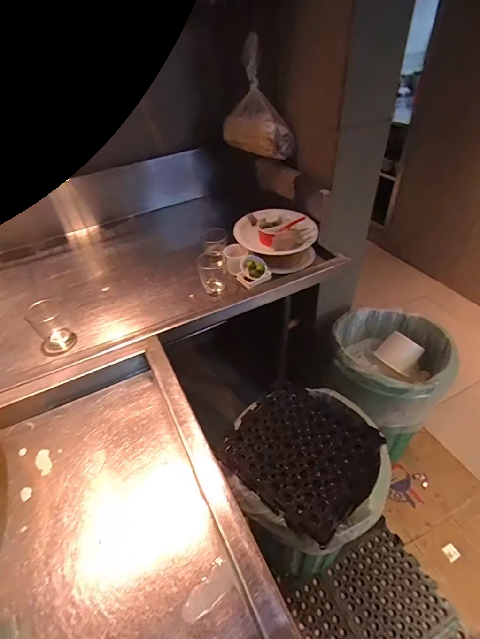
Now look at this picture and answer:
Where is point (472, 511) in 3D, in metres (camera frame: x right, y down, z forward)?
(0.845, 0.696, 1.229)

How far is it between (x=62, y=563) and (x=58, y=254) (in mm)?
951

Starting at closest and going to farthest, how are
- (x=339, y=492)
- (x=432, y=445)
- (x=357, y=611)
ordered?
(x=339, y=492), (x=357, y=611), (x=432, y=445)

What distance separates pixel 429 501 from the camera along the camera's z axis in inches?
50.52

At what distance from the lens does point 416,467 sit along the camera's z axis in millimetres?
1354

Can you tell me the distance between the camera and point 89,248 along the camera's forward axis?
1166 mm

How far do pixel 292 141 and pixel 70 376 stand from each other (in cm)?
91.0

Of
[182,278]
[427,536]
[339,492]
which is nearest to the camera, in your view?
[339,492]

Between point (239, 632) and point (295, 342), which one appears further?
point (295, 342)

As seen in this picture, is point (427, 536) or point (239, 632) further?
point (427, 536)

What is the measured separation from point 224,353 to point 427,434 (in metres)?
0.94

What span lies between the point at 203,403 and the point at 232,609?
123.8 centimetres

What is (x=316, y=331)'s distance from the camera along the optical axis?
1319mm

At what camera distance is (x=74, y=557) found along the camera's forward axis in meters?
0.50

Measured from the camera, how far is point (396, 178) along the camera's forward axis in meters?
2.36

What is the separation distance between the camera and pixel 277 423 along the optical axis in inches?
34.67

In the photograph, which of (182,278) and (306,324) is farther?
(306,324)

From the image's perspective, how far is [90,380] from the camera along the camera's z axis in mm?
722

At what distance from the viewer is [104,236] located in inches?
48.28

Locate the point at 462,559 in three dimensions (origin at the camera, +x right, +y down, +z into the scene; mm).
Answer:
(750, 809, 1140)

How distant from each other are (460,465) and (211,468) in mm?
1280

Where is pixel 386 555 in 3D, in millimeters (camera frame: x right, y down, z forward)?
(491, 793, 1137)

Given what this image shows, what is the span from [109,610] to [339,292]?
3.486ft
